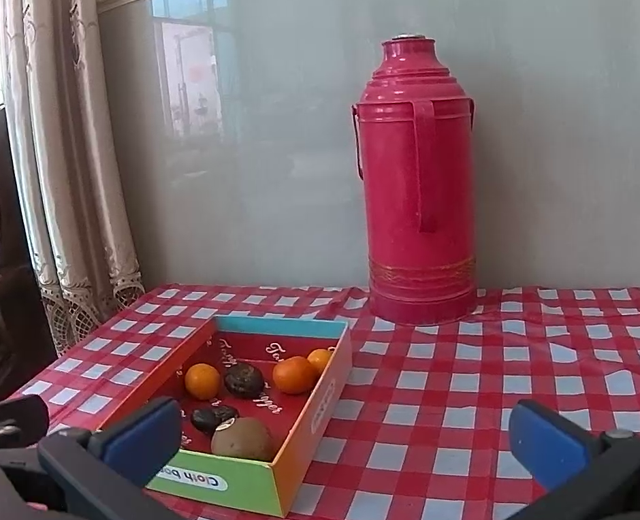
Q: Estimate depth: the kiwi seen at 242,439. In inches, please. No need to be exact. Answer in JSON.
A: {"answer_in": 15}
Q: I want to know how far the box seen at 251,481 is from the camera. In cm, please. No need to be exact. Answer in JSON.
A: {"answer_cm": 34}
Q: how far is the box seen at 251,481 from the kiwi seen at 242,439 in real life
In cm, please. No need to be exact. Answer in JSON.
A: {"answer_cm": 5}
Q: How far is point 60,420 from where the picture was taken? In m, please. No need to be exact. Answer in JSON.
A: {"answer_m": 0.49}
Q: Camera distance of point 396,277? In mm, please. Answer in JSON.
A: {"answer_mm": 639}
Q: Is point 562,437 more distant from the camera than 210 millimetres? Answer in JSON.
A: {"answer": false}
